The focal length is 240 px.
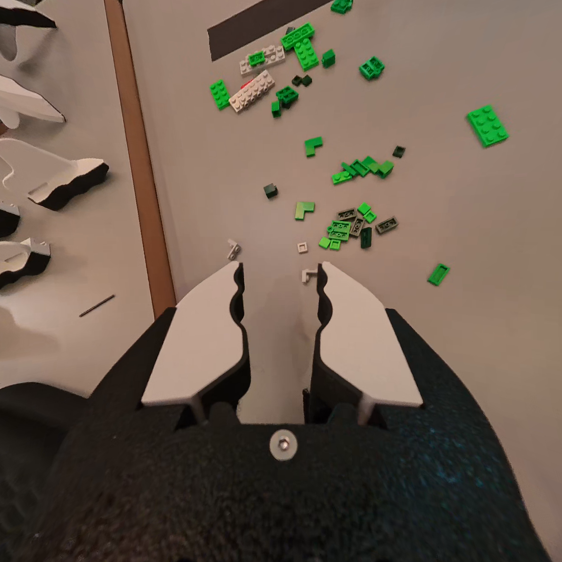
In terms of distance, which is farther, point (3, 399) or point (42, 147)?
point (42, 147)

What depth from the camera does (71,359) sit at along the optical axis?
0.21 meters

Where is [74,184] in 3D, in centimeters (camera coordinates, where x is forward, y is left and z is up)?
(22.4, 19.6, 9.1)

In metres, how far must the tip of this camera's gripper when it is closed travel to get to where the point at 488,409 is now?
0.17

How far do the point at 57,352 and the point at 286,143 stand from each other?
28.5cm

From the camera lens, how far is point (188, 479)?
0.146 ft

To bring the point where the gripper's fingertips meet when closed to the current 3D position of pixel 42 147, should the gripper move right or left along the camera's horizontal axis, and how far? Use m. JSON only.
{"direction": "left", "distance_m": 0.265}

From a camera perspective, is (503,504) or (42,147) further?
(42,147)

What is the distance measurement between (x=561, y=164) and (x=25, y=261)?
0.45m

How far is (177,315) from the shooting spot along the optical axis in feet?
0.29

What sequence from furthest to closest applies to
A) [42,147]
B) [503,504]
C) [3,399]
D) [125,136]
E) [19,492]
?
1. [42,147]
2. [125,136]
3. [3,399]
4. [19,492]
5. [503,504]

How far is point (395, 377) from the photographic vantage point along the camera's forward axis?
68mm

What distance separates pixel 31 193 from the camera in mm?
227

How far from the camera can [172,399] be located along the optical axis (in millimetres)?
62

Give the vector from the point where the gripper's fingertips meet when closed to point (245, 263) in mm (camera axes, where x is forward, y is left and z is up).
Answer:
(73, 33, 7)

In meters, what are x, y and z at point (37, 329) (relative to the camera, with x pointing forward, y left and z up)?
(0.221, 0.228, -0.046)

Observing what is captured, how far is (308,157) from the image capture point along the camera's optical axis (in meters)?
0.22

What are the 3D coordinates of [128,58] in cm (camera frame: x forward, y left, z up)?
(28.7, 18.6, 27.1)

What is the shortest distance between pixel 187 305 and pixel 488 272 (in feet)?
0.67

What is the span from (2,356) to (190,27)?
41.0 centimetres

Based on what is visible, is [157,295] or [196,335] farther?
[157,295]

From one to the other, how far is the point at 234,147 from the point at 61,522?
0.27 metres

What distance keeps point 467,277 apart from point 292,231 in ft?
0.46

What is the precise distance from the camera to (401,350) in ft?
0.25

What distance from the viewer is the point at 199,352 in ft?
0.24

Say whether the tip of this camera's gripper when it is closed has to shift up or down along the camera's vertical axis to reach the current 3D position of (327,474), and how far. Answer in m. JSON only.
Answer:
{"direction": "down", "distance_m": 0.046}

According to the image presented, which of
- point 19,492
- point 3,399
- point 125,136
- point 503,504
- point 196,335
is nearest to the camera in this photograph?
point 503,504
